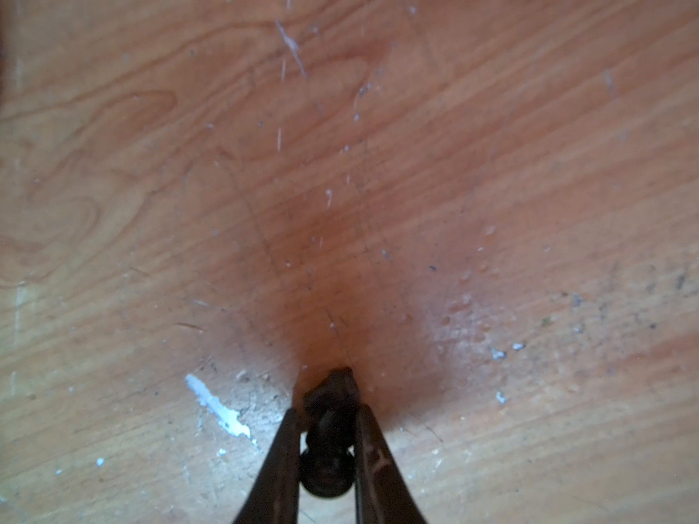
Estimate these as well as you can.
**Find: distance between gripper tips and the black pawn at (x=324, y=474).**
About 1.3 cm.

